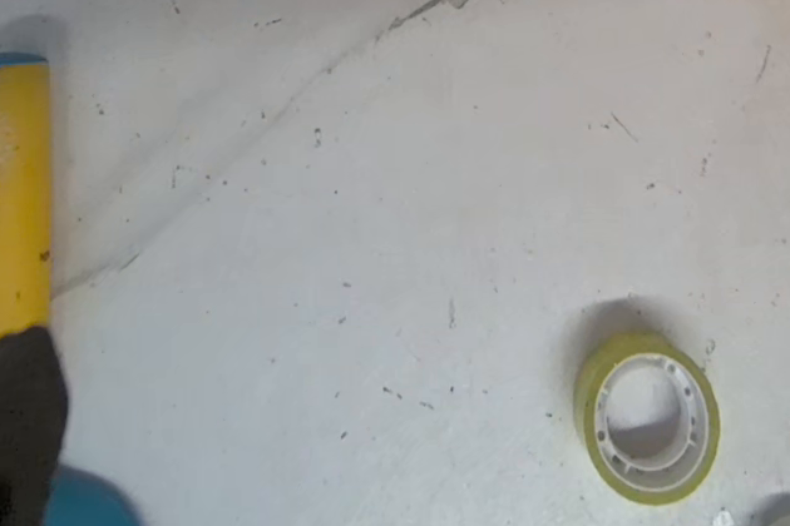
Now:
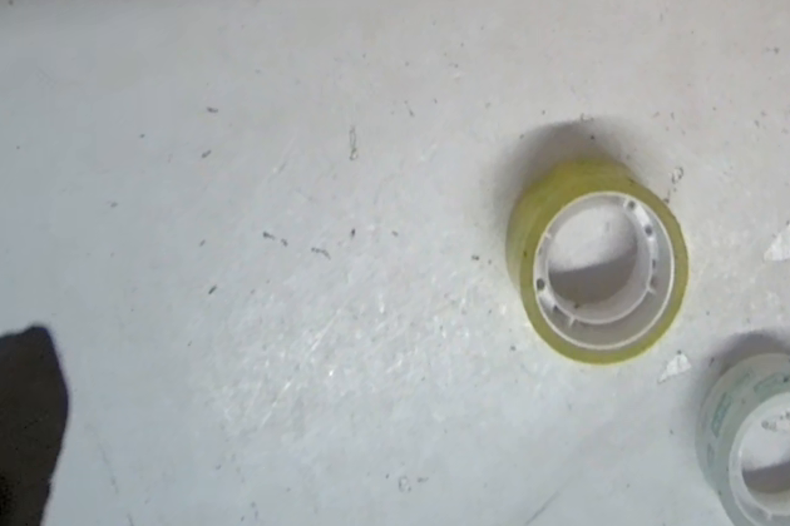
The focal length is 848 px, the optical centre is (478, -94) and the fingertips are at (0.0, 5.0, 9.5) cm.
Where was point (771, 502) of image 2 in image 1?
out of view
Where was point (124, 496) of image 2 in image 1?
out of view
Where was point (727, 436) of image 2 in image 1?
out of view
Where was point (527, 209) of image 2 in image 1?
[588, 371]
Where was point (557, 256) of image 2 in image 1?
[614, 413]
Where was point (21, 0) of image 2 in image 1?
[216, 198]
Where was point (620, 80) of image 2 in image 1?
[658, 265]
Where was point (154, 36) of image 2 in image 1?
[307, 226]
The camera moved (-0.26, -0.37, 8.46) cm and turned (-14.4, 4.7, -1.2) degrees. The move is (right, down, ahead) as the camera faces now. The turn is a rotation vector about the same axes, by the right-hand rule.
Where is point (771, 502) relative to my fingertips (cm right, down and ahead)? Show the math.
Same point in image 1: out of view, so can't triangulate
Depth ≈ 22.1 cm
Right of the camera ≈ 7.7 cm
Down from the camera ≈ 14.6 cm
From the fingertips = (right, down, depth) − fingertips = (7.7, 14.6, 22.1) − (0.0, 5.0, 9.5) = (7.7, 9.6, 12.6) cm
Would closing now pinch that exact spot? no
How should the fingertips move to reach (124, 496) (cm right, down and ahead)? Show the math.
Same point in image 1: out of view, so can't triangulate
Depth ≈ 20.3 cm
Right of the camera ≈ -8.5 cm
Down from the camera ≈ 13.3 cm
From the fingertips = (right, down, depth) − fingertips = (-8.5, 13.3, 20.3) − (0.0, 5.0, 9.5) = (-8.5, 8.3, 10.8) cm
Would closing now pinch that exact spot? no
